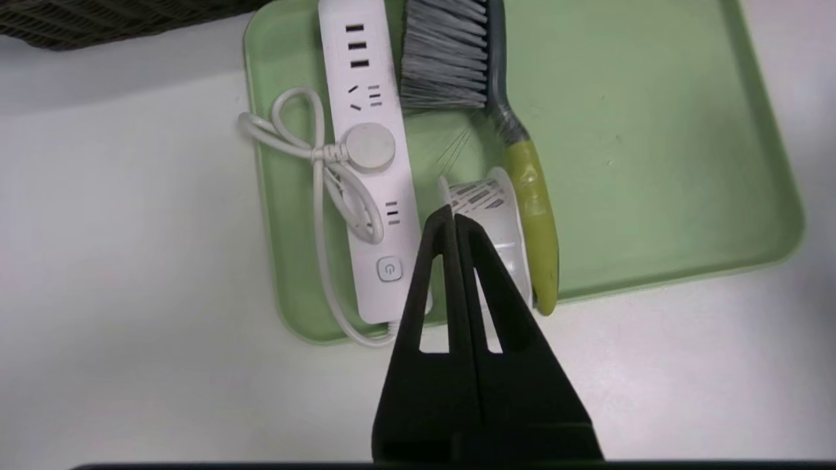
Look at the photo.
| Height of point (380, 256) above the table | 1.5 inches |
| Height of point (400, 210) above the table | 1.4 inches |
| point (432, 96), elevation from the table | 1.6 inches |
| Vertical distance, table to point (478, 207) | 3.6 inches |
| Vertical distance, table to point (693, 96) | 0.0 inches |
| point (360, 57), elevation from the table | 1.4 inches |
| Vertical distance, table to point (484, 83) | 1.5 inches |
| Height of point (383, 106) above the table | 1.4 inches |
